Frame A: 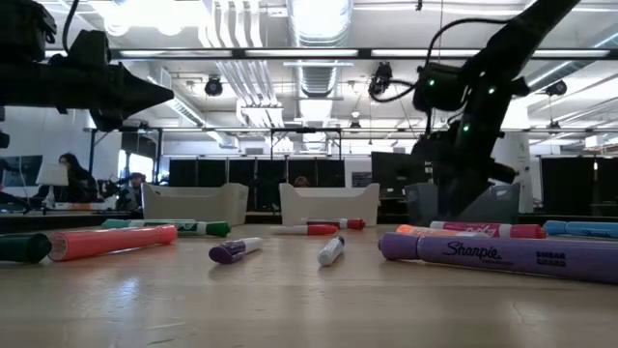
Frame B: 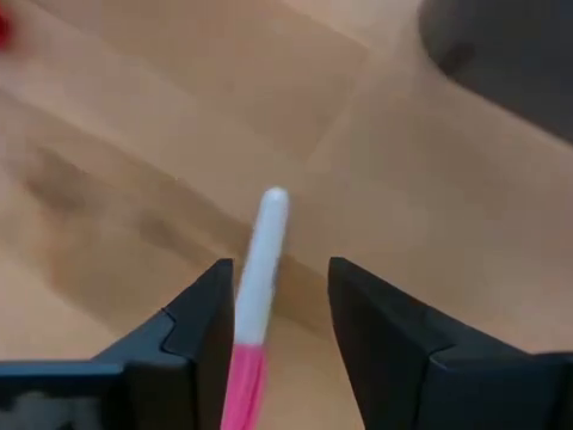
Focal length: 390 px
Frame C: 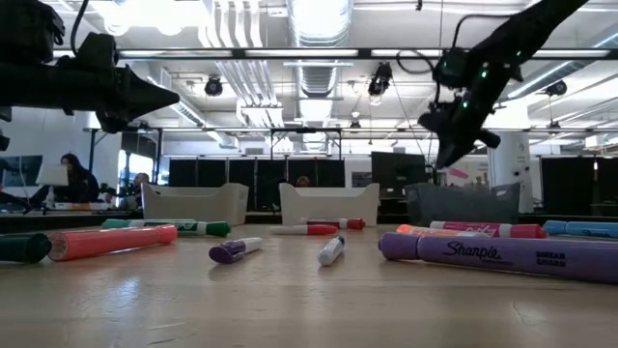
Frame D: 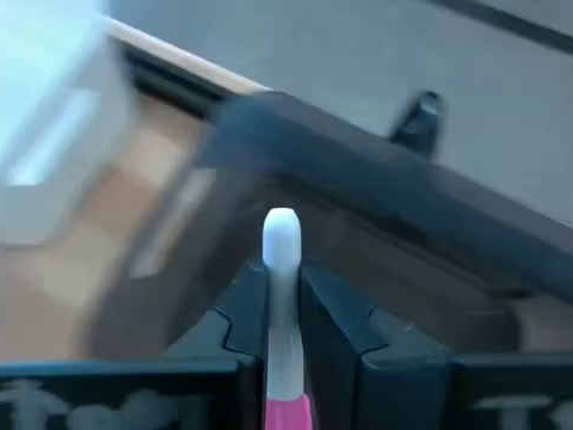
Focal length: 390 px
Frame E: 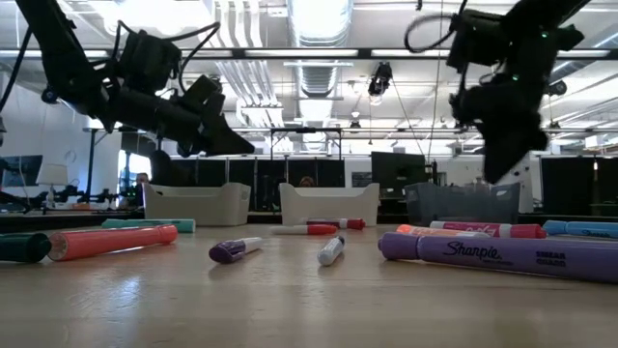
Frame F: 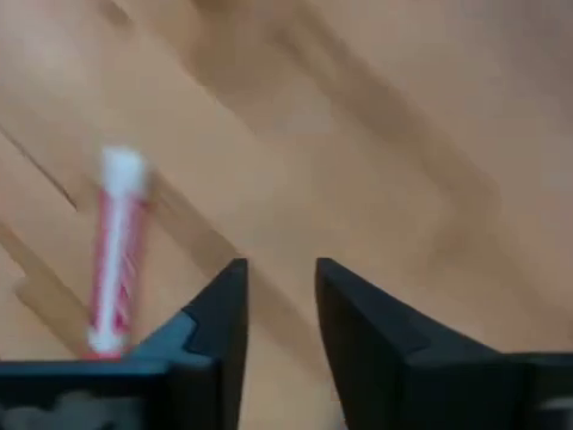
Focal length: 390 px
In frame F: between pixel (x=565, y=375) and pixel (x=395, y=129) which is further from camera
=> pixel (x=395, y=129)
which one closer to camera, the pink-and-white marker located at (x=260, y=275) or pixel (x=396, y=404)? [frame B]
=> pixel (x=396, y=404)
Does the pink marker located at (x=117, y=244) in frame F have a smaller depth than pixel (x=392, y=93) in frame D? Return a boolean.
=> True
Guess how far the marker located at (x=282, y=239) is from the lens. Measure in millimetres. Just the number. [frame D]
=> 101
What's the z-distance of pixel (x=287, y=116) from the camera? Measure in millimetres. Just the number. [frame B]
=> 136
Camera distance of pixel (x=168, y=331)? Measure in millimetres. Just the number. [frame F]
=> 65
